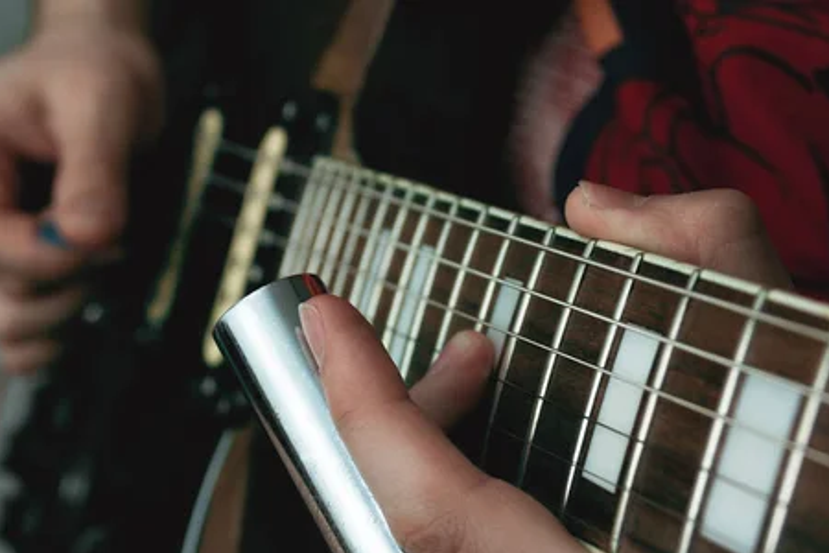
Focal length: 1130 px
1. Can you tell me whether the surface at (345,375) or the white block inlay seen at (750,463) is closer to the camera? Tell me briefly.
That would be the white block inlay seen at (750,463).
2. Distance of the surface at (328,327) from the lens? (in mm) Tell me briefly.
It's about 268 millimetres away.
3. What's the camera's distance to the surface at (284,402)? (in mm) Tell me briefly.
About 286 millimetres from the camera.
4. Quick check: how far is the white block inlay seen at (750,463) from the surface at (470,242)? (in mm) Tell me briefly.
I'd say 102 millimetres.
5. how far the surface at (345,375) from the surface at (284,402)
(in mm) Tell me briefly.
Close to 31 millimetres.
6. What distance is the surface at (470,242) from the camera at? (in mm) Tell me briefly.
Roughly 297 millimetres.
